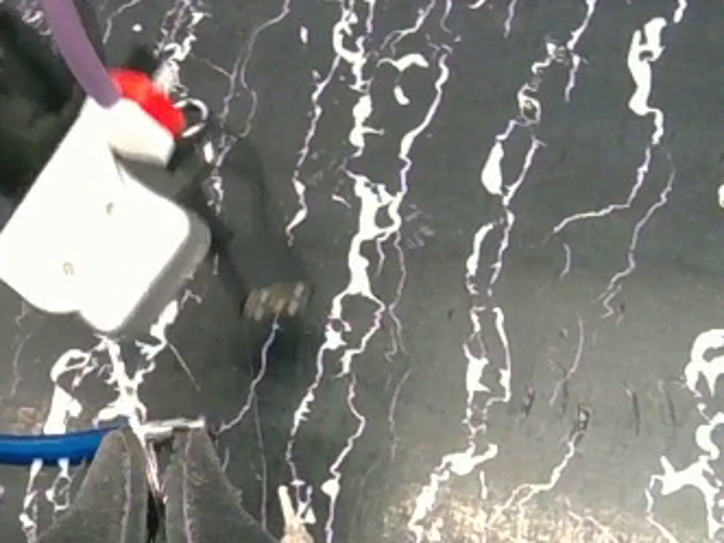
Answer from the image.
> Which is closer to the camera if you compare point (203, 489) and point (378, 258)?
Point (203, 489)
> What distance is point (650, 400) from the camera at?
411 mm
> From the camera, how far is point (517, 459)?
409 mm
